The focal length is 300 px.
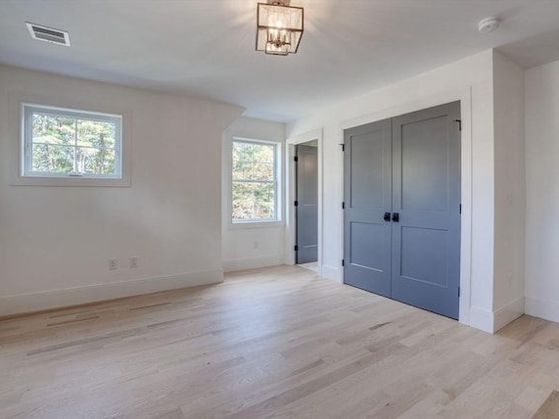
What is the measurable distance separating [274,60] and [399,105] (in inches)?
56.8

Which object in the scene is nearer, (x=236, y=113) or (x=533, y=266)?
(x=533, y=266)

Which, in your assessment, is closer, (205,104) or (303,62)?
(303,62)

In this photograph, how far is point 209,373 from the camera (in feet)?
6.64

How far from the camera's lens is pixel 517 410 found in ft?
5.19

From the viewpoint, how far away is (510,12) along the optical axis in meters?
2.00

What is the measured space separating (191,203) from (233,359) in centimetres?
236

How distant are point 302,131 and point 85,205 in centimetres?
310

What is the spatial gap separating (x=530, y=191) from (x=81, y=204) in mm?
4638

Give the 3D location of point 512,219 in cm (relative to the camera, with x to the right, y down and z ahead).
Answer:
(218, 10, 275)

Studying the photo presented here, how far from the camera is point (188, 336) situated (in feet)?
8.46

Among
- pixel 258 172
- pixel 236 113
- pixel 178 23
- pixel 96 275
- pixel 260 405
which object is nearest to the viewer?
pixel 260 405

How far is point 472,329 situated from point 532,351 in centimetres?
45

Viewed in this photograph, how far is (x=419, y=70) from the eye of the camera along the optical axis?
297 cm

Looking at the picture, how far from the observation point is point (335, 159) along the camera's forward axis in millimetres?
4157

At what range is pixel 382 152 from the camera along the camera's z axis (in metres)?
3.50

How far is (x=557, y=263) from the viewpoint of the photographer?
106 inches

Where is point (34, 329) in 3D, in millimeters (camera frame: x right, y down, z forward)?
(-2143, 1053, 2767)

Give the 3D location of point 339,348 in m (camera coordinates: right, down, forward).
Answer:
(0.46, 1.06, 2.30)

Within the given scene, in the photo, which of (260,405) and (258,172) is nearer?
(260,405)

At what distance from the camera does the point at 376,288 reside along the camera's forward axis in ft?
11.8

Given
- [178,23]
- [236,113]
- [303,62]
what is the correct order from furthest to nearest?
[236,113]
[303,62]
[178,23]

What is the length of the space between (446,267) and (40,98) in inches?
175
